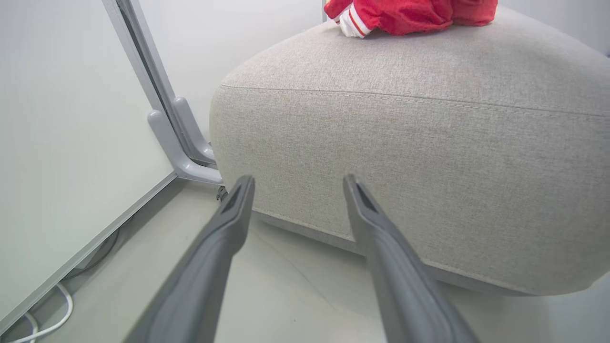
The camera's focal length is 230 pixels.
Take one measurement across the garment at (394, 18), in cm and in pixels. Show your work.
True size ≈ 23.5 cm
Edges: (331, 18), (493, 18)
Size in the image = 493 − 331 = 162 px
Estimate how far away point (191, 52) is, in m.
0.60
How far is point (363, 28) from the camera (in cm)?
31.4
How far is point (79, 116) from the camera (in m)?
0.40
